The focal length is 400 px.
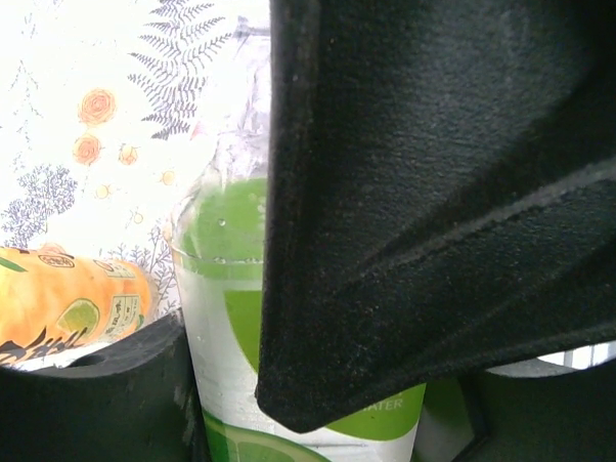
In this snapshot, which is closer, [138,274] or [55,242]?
[138,274]

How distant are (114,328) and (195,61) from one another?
23.6 cm

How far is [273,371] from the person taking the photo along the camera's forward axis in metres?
0.067

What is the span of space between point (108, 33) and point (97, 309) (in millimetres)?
270

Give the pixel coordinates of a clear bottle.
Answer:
[224, 296]

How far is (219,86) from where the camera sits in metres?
0.353

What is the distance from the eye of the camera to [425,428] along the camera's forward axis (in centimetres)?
8.7

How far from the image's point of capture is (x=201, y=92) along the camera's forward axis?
1.159ft

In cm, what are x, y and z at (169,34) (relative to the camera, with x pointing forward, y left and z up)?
(36.4, 12.6, 17.9)

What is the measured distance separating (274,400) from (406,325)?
2.9 cm

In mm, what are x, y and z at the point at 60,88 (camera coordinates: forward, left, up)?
(365, 227, 131)

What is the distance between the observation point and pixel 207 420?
3.49 inches

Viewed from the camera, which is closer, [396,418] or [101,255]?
[396,418]

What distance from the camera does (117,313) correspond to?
0.267m

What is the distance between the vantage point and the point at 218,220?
67 millimetres

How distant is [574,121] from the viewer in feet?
0.150

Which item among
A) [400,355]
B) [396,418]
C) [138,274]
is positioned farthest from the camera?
[138,274]

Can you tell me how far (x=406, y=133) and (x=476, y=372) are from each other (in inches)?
1.64
